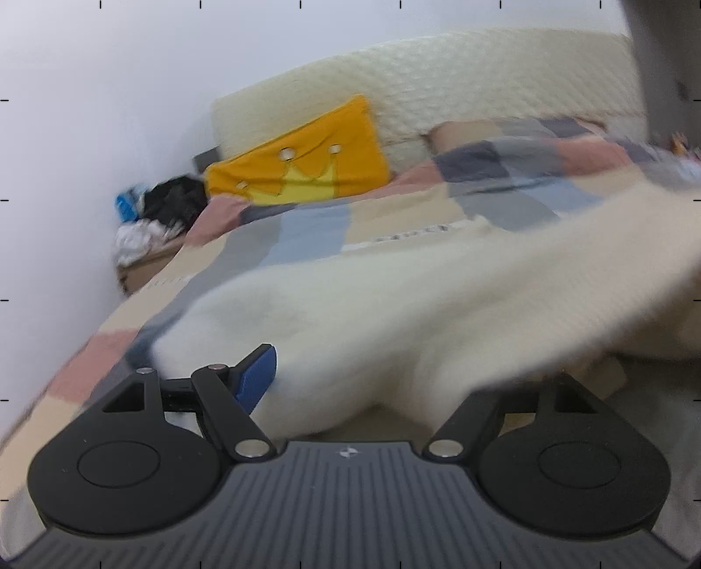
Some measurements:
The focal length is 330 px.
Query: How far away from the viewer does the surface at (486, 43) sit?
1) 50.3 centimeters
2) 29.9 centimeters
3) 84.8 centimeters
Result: 3
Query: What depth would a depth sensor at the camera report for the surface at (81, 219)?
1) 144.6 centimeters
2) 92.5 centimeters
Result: 2
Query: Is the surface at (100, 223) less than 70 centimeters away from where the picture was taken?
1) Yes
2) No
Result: 2
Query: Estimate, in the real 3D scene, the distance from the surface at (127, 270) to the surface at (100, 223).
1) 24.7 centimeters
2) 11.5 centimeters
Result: 1
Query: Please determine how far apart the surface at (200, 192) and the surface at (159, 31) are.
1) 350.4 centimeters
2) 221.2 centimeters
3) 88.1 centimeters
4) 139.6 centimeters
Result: 3
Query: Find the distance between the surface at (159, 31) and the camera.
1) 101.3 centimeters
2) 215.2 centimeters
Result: 1
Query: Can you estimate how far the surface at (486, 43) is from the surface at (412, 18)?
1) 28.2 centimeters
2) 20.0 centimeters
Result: 1
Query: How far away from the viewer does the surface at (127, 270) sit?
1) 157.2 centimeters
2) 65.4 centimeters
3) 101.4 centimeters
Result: 3
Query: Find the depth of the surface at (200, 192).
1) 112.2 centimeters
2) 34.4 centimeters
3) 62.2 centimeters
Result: 1
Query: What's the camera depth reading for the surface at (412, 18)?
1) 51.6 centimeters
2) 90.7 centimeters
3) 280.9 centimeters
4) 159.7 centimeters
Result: 2
